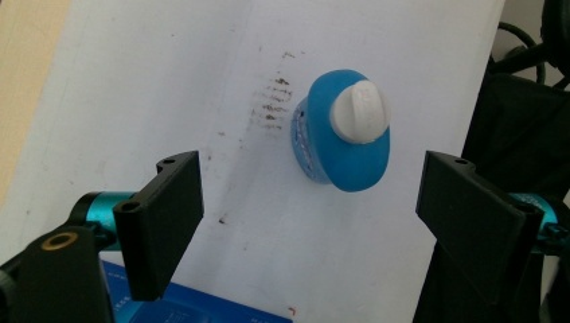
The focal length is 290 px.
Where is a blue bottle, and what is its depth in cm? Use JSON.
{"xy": [350, 139], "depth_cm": 16.5}
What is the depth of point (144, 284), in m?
0.07
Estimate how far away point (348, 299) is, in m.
0.35
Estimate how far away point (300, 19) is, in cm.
35.4
